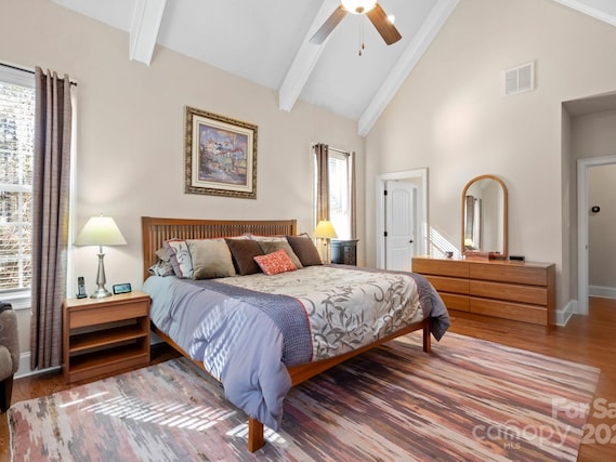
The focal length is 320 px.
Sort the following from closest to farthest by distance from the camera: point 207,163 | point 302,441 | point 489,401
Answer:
point 302,441, point 489,401, point 207,163

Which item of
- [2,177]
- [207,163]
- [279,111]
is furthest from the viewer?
[279,111]

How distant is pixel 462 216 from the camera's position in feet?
15.7

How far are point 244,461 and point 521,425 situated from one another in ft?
5.30

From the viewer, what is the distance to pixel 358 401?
219 cm

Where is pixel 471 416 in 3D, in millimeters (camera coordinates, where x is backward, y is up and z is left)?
(-1994, -1163, -1029)

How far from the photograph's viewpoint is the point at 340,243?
5042mm

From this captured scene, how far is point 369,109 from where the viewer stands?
5681mm

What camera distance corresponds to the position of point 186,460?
167 centimetres

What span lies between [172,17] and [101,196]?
1.93 m

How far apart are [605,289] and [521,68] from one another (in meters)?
3.86

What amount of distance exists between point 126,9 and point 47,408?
3374 millimetres

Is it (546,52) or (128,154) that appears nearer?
(128,154)

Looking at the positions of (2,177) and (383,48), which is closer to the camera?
(2,177)

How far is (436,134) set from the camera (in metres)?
5.02

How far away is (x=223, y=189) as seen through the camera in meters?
3.99

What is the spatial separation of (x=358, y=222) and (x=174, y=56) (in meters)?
3.75

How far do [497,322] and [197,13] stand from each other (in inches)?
192

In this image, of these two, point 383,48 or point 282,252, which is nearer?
point 282,252

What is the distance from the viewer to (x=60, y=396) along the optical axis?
2336mm

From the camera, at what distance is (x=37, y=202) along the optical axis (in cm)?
261

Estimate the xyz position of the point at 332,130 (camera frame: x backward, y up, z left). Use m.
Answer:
(-5.38, 1.69, -0.42)

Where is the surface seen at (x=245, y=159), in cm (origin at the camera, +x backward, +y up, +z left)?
(-419, 92, 81)
